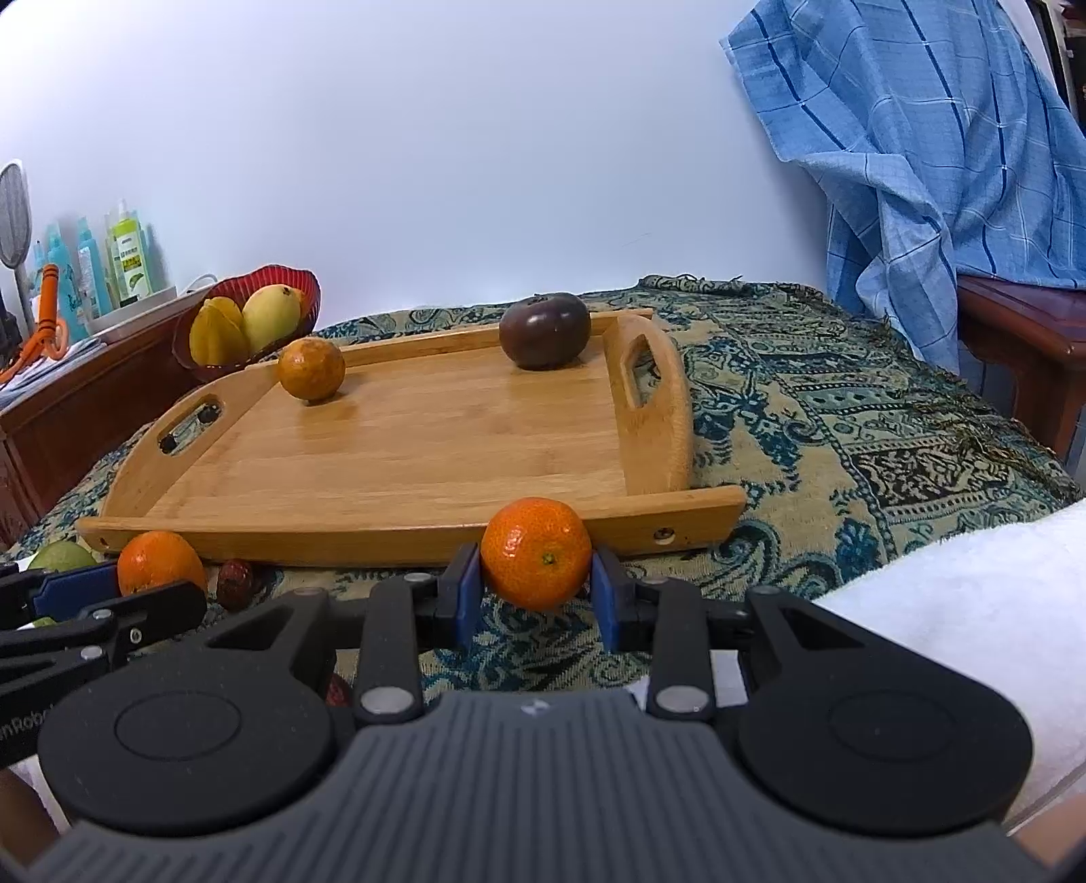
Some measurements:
Input: If the robot must leave behind whichever item appears nearer the bottom of the photo, which of the orange-brown fruit at (537, 547) or the small dark red fruit at (544, 332) does it take?
Output: The small dark red fruit.
Input: To protect a centred gripper from the blue checked cloth at (873, 84), on which side should a bumper pad go, right or left?
Output: Right.
Input: Is a left pan the correct fix for the blue checked cloth at (873, 84) being off-centre?
Output: No.
